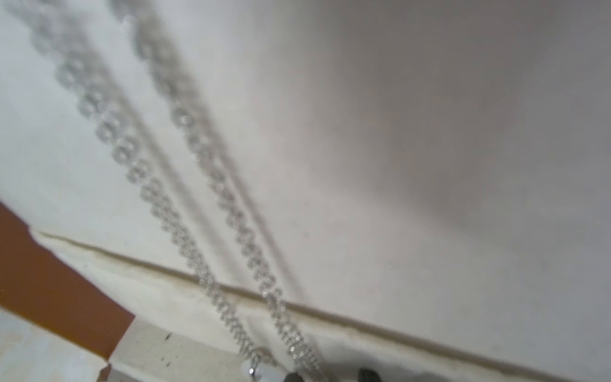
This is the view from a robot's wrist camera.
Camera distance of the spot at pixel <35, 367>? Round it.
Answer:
Depth: 20 cm.
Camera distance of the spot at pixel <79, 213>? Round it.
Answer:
Depth: 7 cm.
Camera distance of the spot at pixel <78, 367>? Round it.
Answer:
Depth: 19 cm.
